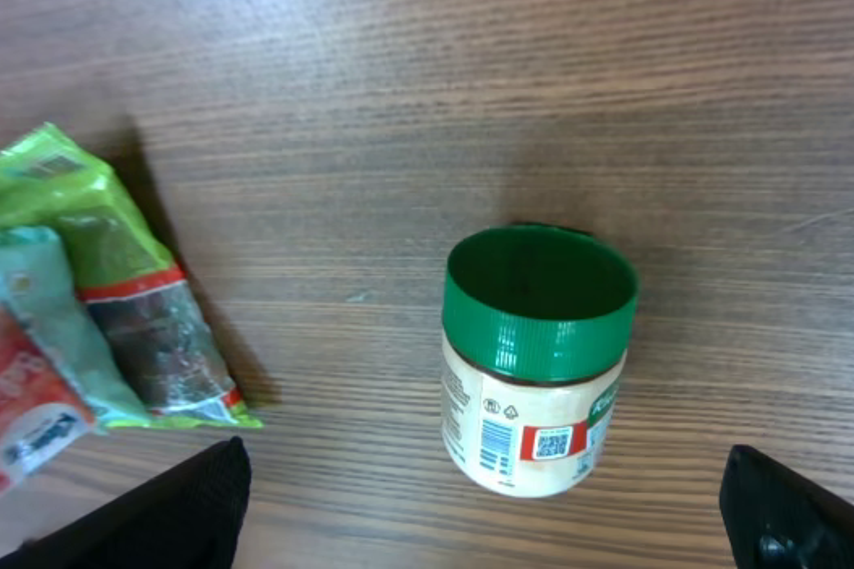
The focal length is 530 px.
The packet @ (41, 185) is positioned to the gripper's left.
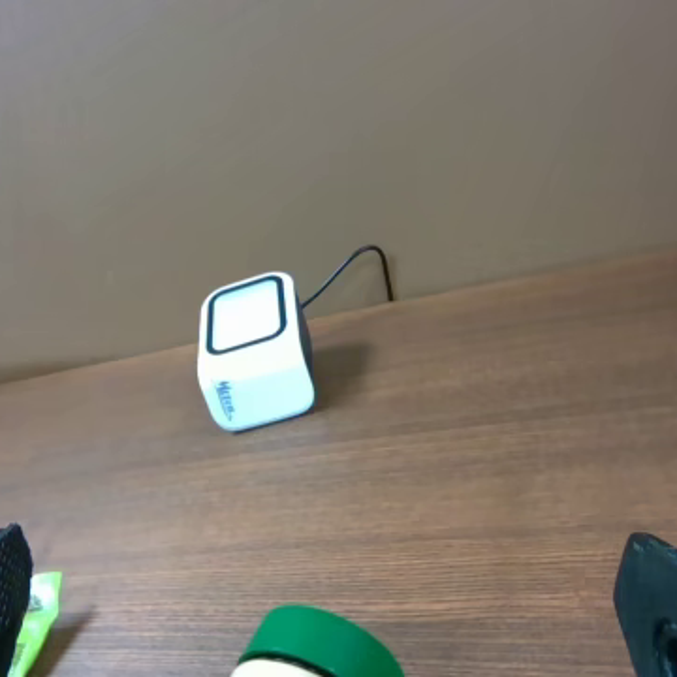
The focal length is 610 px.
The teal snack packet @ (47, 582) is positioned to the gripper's left.
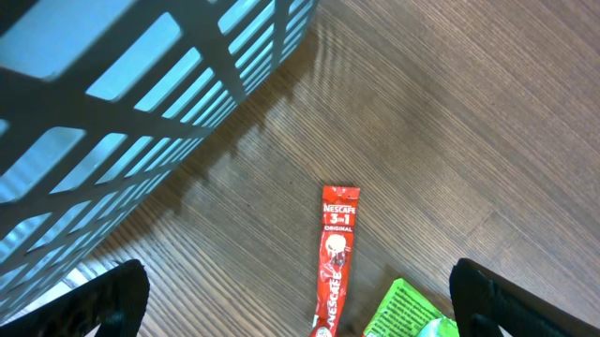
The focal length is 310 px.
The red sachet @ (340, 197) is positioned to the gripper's right.
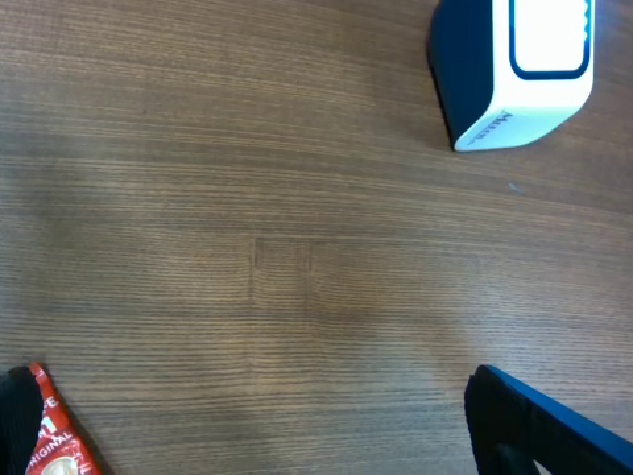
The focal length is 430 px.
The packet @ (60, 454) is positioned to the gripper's left.
